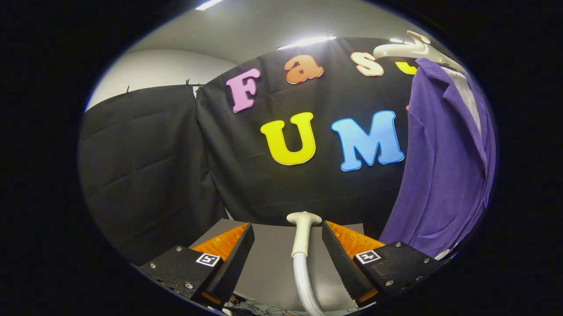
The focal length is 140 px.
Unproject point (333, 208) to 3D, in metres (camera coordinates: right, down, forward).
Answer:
(0.275, 0.295, 0.766)

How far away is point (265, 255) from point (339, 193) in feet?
1.871

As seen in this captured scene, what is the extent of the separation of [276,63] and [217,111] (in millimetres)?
521

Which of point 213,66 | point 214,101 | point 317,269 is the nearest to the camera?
point 317,269

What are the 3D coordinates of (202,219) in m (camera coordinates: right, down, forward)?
(-0.566, 0.439, 0.800)

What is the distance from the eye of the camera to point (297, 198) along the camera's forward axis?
82.2 cm

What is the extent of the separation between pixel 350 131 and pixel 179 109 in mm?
1081

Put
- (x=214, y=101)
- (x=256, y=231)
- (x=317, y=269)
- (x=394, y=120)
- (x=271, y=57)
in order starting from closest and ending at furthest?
(x=317, y=269) → (x=256, y=231) → (x=394, y=120) → (x=271, y=57) → (x=214, y=101)

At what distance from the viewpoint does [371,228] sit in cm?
70.8

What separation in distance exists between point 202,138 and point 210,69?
1.233 metres

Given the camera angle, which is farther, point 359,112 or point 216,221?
point 216,221

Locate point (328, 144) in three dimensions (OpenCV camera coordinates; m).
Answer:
(0.221, -0.113, 0.708)

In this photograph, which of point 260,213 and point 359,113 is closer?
point 359,113

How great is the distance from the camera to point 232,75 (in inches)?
28.89

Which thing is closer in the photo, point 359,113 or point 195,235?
point 359,113

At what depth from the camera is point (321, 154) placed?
0.730m

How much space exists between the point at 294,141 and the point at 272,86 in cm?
38.9

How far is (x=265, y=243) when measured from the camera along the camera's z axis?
0.340 meters

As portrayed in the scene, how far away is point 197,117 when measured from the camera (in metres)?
0.825

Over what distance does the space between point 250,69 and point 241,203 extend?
1.031 m

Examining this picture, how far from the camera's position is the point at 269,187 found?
33.47 inches

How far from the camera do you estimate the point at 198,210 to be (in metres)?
0.796

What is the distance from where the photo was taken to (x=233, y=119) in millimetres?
802
